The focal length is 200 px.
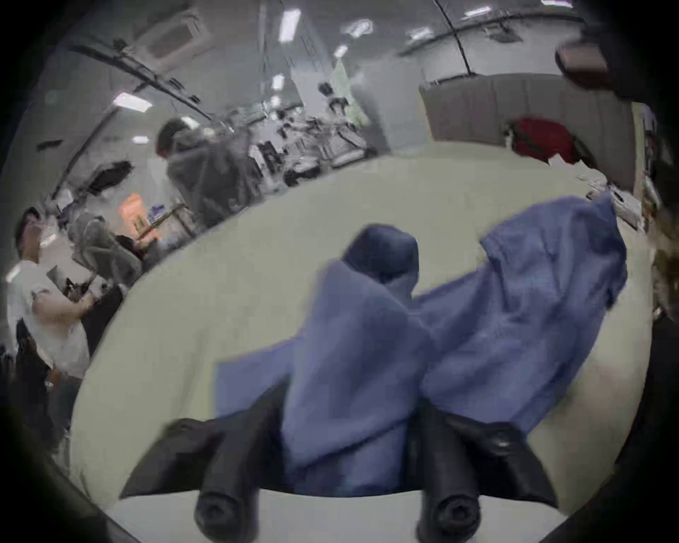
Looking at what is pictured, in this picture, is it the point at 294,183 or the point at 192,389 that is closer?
the point at 192,389

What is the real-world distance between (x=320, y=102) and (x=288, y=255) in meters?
6.018

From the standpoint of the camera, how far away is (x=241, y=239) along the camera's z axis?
0.528 m

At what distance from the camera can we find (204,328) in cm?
25.8

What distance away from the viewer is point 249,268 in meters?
0.359

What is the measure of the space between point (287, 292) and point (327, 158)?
3.831 meters

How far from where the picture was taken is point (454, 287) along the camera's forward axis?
0.599ft

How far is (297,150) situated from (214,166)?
2946 millimetres

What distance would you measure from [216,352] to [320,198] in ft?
1.632

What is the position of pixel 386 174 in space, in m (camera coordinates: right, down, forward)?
(0.146, -0.309, 0.580)

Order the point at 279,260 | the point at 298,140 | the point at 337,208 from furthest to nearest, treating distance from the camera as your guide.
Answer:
1. the point at 298,140
2. the point at 337,208
3. the point at 279,260

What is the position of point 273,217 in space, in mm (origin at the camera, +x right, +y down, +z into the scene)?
(-205, -167, 582)

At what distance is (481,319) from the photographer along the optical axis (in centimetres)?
14.8

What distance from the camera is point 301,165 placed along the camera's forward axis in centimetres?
325.9

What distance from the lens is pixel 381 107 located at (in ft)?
7.454

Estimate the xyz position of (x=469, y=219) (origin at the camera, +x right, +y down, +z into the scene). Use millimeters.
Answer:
(199, -81, 262)

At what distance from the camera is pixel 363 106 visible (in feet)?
8.592

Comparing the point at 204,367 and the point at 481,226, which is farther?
the point at 481,226

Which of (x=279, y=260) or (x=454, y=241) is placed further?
(x=279, y=260)

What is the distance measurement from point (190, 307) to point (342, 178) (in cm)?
65.0

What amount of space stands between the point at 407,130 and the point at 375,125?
1.758 ft

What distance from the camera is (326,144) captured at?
3230mm

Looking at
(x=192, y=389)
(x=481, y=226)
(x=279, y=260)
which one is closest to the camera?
(x=192, y=389)
